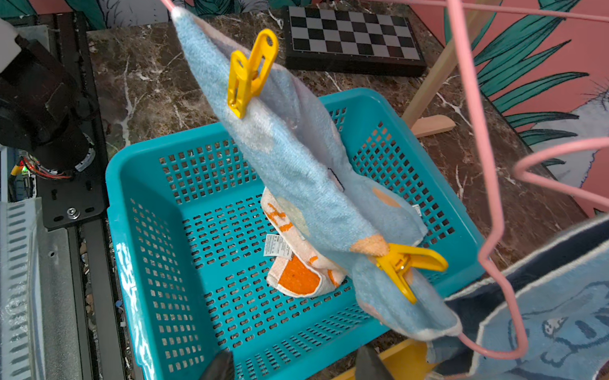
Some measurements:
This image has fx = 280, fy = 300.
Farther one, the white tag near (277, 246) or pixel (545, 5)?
pixel (545, 5)

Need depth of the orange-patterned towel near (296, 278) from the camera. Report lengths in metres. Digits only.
0.350

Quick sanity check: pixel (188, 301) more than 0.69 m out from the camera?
no

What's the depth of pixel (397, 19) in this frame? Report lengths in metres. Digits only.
0.630

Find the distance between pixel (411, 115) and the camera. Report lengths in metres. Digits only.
0.462

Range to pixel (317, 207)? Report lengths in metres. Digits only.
0.176

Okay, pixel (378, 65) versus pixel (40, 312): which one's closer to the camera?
pixel (40, 312)

